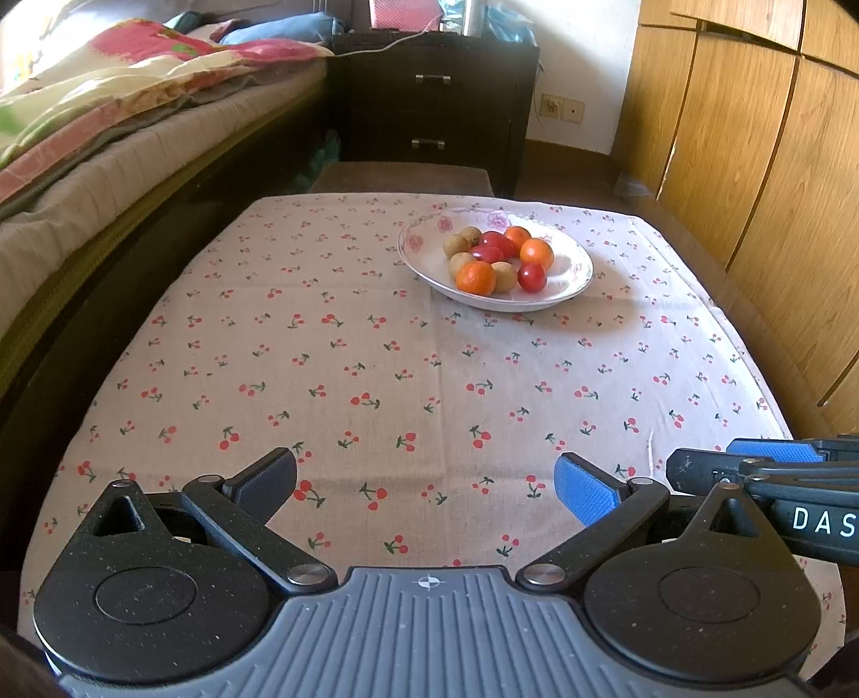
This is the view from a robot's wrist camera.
What's the camera depth reading for the white flowered plate in mm?
Answer:
Relative to the camera, the white flowered plate sits at a depth of 389 millimeters.
Who's farther from the camera here, the orange at (475,277) or the dark nightstand?
Answer:
Comparing the orange at (475,277) with the dark nightstand, the object at greater depth is the dark nightstand.
Could a parallel gripper set to 10 millimeters close around the orange at (475,277)? (yes/no)
Answer:
No
Measure the white flowered plate at (422,238) to the cherry-print cloth at (428,415), straight line. Use mm.
Answer:
The Euclidean distance from the white flowered plate at (422,238) to the cherry-print cloth at (428,415) measures 205 millimeters.
Camera-to-cherry-print cloth range in mm?
Answer:
The image puts the cherry-print cloth at a depth of 260 millimeters.
